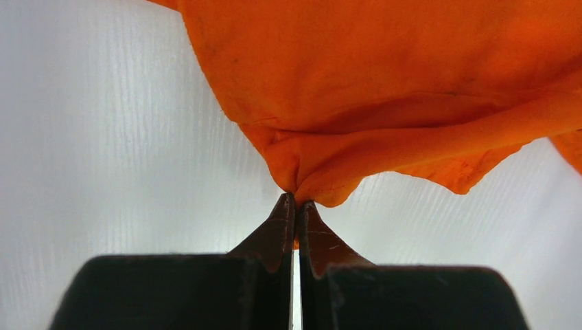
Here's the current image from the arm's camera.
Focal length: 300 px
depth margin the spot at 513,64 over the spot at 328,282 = 4.7in
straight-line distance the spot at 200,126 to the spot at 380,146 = 3.8in
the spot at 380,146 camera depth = 6.2in
